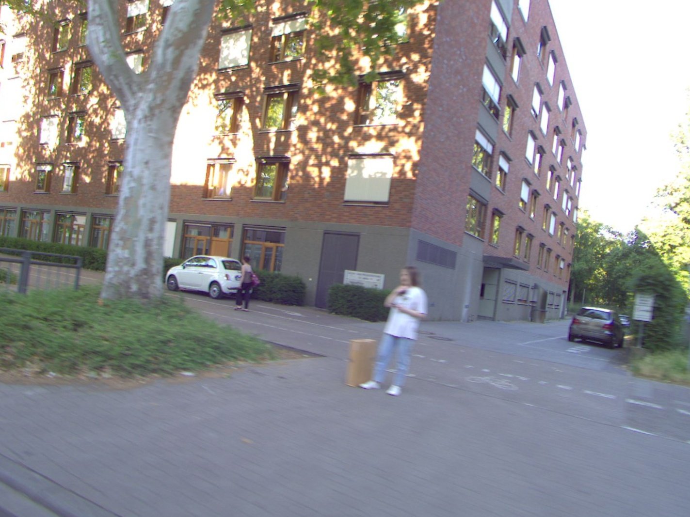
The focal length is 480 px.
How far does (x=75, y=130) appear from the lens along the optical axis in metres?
30.5

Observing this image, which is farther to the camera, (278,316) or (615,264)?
(615,264)

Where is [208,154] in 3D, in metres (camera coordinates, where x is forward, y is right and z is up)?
(23.58, -6.59, 4.84)

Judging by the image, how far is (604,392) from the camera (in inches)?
325

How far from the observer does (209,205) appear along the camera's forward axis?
76.4ft

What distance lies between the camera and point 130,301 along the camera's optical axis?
724 centimetres

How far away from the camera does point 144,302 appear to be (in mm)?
7466

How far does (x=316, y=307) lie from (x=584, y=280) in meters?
71.0

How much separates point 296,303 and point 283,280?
1.03 m

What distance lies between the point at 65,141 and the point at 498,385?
32.0 metres

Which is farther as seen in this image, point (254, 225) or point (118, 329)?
point (254, 225)

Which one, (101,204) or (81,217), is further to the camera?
(81,217)

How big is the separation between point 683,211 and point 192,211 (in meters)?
54.4

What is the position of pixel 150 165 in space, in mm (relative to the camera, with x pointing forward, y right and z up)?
(7522, -3005, 1384)

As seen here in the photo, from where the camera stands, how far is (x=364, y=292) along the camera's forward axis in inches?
633

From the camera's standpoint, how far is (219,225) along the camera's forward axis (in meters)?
22.9

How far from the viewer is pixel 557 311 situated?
49.2m

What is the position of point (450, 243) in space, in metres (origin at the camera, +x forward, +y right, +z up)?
(21.03, 4.63, 0.60)

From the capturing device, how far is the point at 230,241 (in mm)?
22544

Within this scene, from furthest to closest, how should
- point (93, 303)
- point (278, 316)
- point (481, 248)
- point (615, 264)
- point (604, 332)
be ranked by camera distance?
point (615, 264), point (481, 248), point (604, 332), point (278, 316), point (93, 303)

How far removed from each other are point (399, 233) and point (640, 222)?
62785mm

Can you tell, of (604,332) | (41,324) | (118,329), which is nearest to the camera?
(41,324)

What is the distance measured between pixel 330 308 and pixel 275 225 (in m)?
5.69
